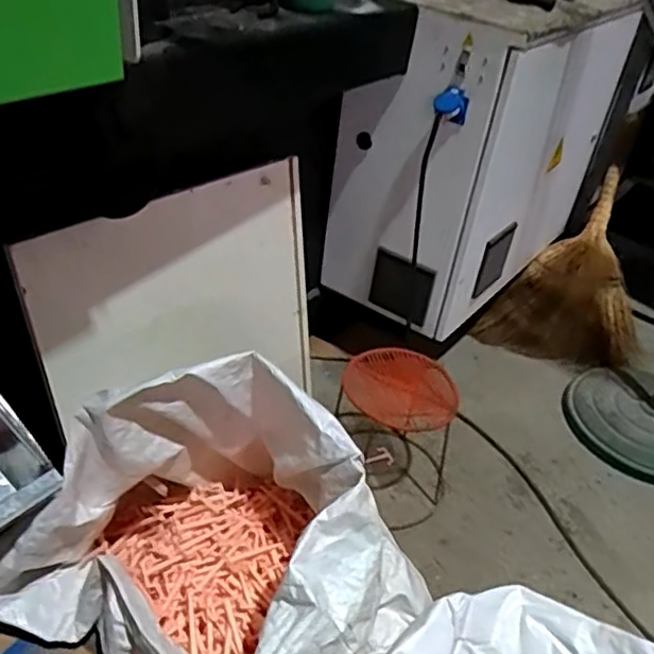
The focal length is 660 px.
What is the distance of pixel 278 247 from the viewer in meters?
1.25

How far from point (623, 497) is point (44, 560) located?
3.841 ft

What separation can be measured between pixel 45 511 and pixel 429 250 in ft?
2.89

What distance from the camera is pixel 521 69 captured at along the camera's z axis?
115.9cm

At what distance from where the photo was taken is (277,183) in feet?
4.01

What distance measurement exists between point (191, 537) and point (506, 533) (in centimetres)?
65.9

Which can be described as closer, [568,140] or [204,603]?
[204,603]

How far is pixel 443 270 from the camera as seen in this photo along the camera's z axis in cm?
138.8

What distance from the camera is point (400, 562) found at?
3.389 ft

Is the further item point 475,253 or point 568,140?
point 568,140

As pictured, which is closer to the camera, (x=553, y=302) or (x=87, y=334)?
(x=87, y=334)

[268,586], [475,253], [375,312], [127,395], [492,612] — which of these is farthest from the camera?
[375,312]

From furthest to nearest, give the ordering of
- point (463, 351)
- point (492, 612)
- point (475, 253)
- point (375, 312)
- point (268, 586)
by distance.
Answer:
point (463, 351), point (375, 312), point (475, 253), point (268, 586), point (492, 612)

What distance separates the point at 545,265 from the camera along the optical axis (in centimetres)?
185.0

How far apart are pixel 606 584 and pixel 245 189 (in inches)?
38.86

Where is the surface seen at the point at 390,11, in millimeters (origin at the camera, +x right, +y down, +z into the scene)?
(100, -499, 1075)

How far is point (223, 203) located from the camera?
3.749 feet

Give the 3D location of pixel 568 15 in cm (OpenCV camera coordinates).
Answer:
(43.6, -56.1, 122.3)

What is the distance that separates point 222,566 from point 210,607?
69 millimetres

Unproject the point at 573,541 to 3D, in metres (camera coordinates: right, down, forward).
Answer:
(0.491, 0.428, 1.295)

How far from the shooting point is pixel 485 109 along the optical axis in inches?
47.54

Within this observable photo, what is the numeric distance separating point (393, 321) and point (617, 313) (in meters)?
0.69

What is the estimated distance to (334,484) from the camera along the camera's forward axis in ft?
2.67
